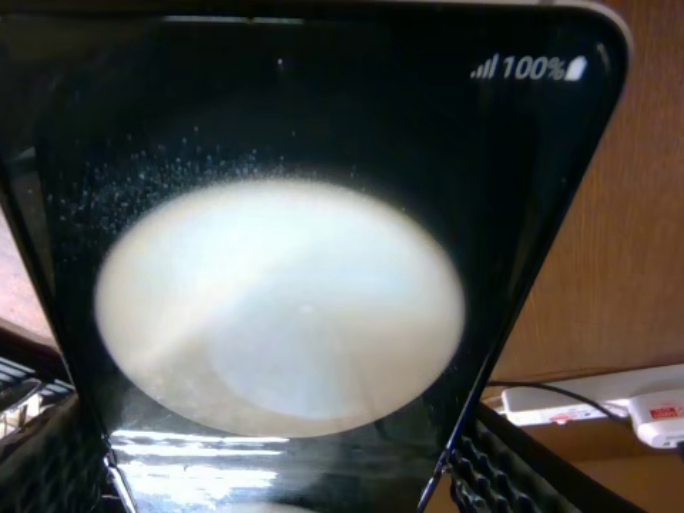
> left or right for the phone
right
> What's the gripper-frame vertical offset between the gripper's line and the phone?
up by 6.4 centimeters
